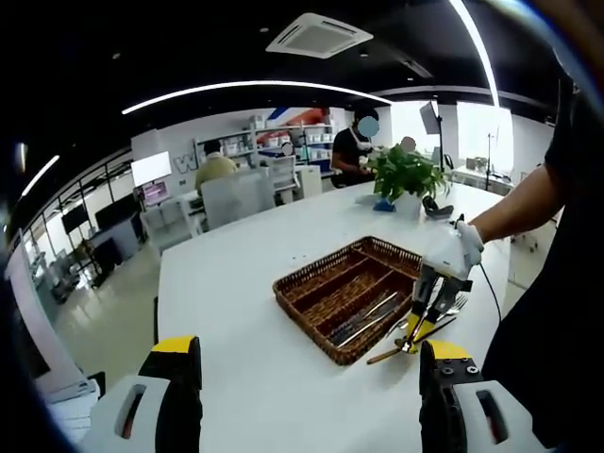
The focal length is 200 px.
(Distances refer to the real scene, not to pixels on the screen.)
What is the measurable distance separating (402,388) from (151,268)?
313.4cm

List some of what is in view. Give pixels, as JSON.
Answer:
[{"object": "wicker tray", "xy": [351, 294]}]

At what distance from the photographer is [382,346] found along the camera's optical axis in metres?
0.331

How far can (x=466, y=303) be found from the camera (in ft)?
1.215

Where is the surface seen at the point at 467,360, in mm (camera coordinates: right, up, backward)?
(78, -58, -66)

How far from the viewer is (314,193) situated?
3166mm

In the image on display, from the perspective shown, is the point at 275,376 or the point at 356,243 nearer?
the point at 275,376

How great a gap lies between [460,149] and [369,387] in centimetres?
557.6

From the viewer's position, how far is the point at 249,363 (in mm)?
318

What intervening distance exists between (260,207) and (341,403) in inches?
48.68

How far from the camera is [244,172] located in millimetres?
1195

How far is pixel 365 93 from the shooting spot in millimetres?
3764

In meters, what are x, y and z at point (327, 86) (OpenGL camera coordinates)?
(0.284, 3.380, -3.232)

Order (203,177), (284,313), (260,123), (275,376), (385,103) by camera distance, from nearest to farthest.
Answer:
(275,376)
(284,313)
(203,177)
(260,123)
(385,103)

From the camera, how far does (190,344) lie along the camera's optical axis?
0.275 feet

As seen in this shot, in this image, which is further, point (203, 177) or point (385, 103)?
point (385, 103)

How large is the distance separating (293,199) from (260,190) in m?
2.028

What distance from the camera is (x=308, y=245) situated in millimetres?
713
